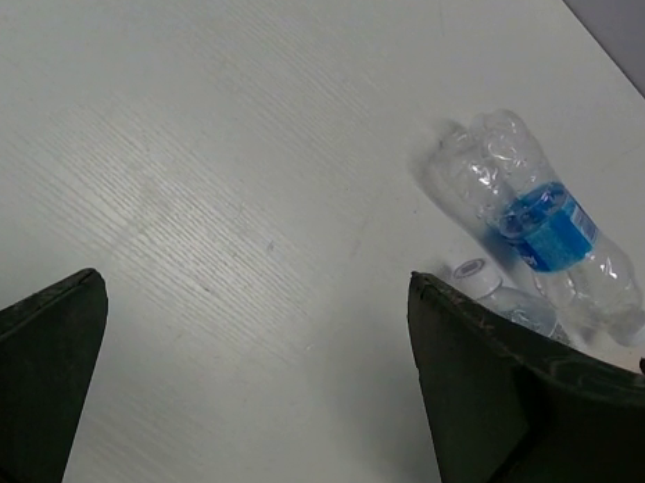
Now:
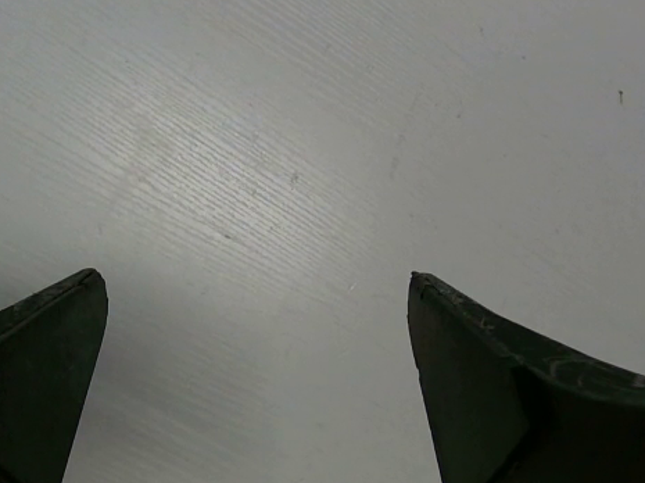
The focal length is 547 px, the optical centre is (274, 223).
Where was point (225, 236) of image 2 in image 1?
[205, 289]
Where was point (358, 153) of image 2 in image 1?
[327, 232]
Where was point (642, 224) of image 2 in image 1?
[564, 323]
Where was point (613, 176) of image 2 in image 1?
[541, 280]
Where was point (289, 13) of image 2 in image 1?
[282, 109]
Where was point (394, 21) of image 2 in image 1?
[369, 127]
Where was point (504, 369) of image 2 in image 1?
on the gripper
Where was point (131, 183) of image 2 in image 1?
[131, 233]
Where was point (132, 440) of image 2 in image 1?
[97, 462]
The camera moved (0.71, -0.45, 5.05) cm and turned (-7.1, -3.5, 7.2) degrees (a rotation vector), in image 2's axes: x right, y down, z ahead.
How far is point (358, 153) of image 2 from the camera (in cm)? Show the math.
Match in image 1: (327, 232)
Lens distortion: small
Without the rotation = (327, 232) rotated by (7.1, 3.5, -7.2) degrees = (358, 155)
Disparity in y = 155 − 153 = 2 px, too small to triangulate
Depth by eye ≈ 32.6 cm
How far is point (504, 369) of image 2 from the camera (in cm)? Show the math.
Match in image 1: it moves with the camera, so can't triangulate
Depth by eye ≈ 8.5 cm
